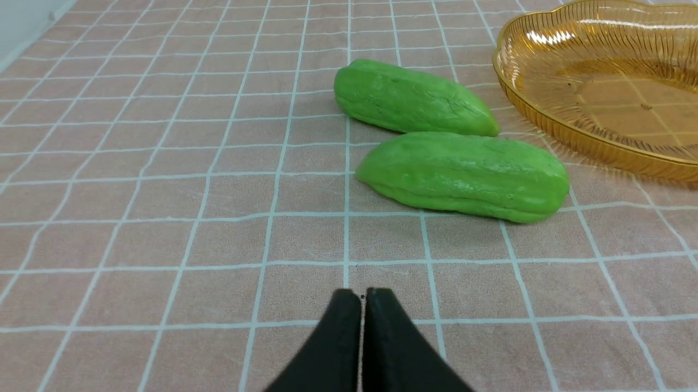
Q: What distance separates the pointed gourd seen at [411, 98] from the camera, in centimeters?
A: 34.0 cm
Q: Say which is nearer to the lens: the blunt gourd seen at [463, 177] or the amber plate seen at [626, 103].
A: The blunt gourd
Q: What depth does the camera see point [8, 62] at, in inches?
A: 19.2 in
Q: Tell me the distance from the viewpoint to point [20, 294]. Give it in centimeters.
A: 27.0 cm
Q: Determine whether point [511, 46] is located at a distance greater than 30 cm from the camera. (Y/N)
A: Y
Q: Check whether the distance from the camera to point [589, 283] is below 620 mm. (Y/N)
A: Y
